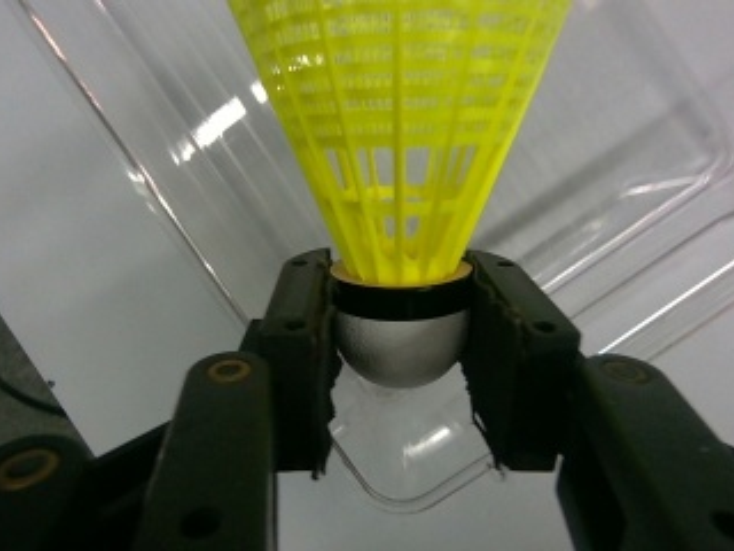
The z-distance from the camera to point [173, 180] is 174 millimeters.
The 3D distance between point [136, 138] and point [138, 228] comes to 31 millimeters.
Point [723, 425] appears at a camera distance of 181 millimeters.
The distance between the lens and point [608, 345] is 178 millimeters.
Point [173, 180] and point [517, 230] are 122 millimeters apart.
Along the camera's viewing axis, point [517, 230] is 175 millimeters out.
